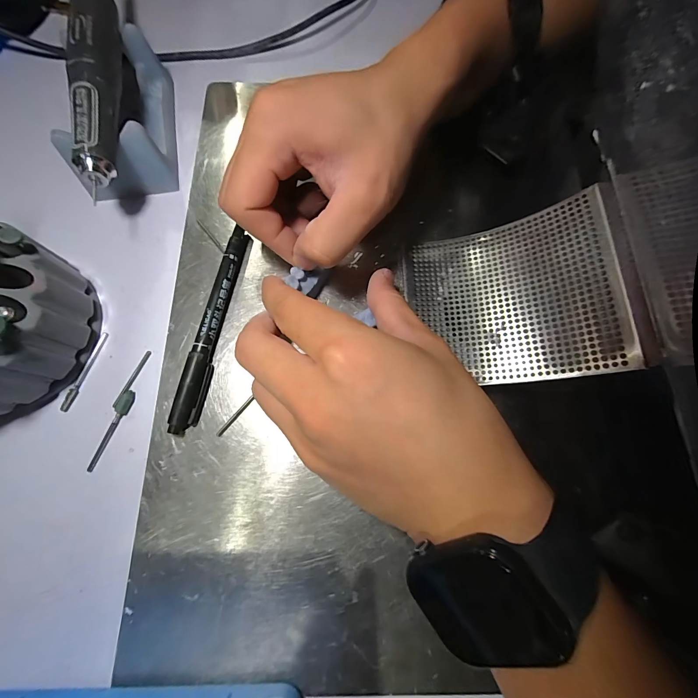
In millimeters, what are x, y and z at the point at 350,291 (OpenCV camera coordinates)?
(1, -38, 212)

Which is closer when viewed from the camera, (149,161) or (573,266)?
(573,266)

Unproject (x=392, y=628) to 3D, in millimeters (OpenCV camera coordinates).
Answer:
(22, 142, 162)

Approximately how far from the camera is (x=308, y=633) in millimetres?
160

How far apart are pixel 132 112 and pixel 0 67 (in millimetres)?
142

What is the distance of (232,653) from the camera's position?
0.515 feet

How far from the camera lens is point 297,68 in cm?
27.7

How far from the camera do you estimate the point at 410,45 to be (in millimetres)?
170

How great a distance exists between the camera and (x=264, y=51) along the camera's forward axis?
0.266 m

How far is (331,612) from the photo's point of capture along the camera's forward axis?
0.533 feet

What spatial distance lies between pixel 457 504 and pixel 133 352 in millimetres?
198

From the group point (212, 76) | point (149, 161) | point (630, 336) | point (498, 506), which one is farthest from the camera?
point (212, 76)

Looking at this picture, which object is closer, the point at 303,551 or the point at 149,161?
the point at 303,551

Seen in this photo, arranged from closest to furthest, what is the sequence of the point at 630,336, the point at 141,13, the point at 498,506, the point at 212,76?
the point at 498,506 < the point at 630,336 < the point at 212,76 < the point at 141,13

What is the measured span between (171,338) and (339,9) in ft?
1.023

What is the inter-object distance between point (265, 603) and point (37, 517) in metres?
0.133

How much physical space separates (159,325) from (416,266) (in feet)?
0.555

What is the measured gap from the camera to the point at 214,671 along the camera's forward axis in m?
0.155

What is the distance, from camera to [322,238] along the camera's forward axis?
157 mm

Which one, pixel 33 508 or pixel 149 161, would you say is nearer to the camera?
pixel 33 508

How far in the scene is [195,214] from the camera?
22.5 cm

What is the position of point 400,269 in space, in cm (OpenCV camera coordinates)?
(3.4, -5.3, 21.2)
